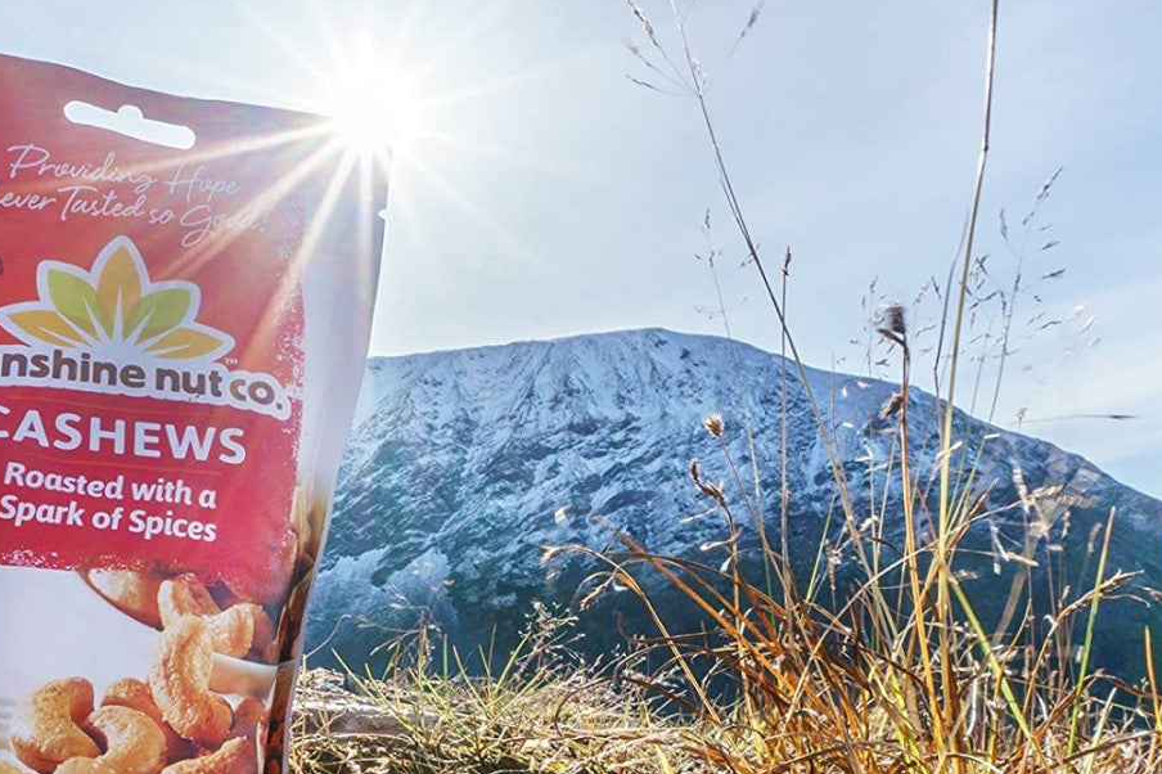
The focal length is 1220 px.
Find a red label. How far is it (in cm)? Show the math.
Position in the image: (108, 331)
Opposite edges: (86, 76), (124, 559)
Size in pixels = √((124 - 86)² + (559 - 76)²) = 484 px
True size ≈ 12.4 cm
Distance from the camera = focal length × true size / size in pixels = 1220 × 12.4 / 484 = 31.3 cm
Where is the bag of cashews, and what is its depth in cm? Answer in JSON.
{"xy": [85, 495], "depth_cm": 30.4}
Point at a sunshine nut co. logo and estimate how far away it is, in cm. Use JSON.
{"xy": [109, 354], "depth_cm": 31.0}
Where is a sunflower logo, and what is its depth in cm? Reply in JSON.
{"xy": [115, 310], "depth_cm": 31.3}
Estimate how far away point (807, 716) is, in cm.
28.9
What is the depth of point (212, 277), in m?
0.321
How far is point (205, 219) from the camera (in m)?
0.322
